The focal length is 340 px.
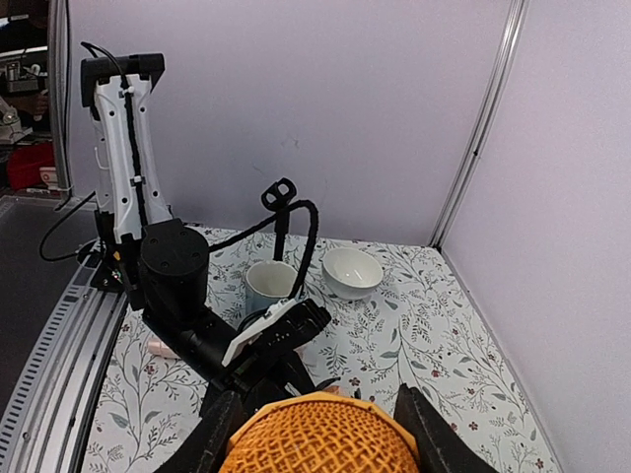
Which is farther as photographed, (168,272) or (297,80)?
(297,80)

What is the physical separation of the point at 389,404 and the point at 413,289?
1.001ft

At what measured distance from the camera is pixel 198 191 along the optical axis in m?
0.785

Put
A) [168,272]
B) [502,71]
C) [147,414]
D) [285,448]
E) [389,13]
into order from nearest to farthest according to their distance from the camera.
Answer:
[285,448] → [168,272] → [147,414] → [389,13] → [502,71]

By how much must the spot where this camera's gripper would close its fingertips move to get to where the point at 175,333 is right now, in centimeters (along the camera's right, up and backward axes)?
(-13.1, -3.9, -18.7)

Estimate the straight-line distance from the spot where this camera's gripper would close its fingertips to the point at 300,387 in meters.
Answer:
0.199

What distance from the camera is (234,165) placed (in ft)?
2.492

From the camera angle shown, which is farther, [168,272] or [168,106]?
[168,106]

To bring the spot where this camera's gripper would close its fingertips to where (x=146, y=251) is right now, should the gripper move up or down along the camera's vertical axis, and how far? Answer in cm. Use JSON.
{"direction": "up", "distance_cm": 3.8}

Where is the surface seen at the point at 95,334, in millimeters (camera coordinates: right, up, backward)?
(-355, -161, -442)

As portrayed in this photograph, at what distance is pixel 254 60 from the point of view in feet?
2.074

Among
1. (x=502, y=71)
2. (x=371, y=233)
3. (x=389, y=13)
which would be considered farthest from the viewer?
(x=371, y=233)

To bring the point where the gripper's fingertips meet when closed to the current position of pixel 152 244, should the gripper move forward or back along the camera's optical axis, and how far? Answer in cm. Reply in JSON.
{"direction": "forward", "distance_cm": 15.5}

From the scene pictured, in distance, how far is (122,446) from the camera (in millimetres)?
318

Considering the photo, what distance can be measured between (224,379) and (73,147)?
0.750 m

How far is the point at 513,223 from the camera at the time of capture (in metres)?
0.635

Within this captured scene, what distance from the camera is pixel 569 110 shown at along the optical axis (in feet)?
1.586

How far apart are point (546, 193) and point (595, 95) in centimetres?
21.6

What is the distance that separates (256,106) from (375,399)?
2.015ft

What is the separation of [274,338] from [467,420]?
409 mm

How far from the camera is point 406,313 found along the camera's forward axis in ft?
2.098

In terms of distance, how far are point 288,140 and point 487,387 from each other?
2.148 ft

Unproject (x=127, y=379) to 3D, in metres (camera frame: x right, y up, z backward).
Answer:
(-0.272, -0.209, -0.400)

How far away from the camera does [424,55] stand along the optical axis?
2.136 feet

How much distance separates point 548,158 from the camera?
0.542m

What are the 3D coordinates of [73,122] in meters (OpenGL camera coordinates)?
(-0.583, 0.267, -0.630)

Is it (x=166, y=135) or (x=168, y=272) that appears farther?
(x=166, y=135)
